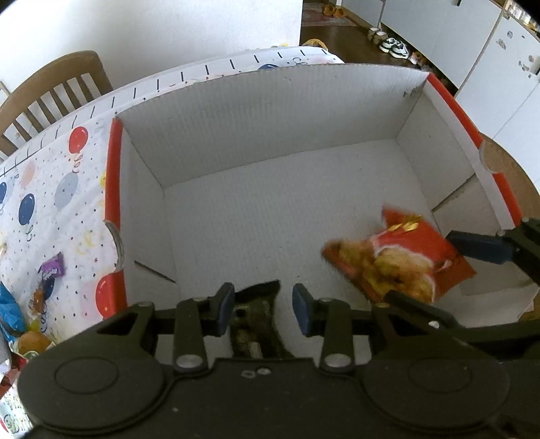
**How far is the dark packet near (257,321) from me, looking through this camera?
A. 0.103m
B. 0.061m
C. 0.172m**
C

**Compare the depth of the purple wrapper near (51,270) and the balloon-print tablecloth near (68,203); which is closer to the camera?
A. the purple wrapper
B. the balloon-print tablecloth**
A

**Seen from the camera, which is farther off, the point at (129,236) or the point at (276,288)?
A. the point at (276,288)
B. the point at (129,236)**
A

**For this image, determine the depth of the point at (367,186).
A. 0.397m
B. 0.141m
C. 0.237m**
C

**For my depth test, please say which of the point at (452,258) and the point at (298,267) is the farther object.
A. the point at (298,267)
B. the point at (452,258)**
A

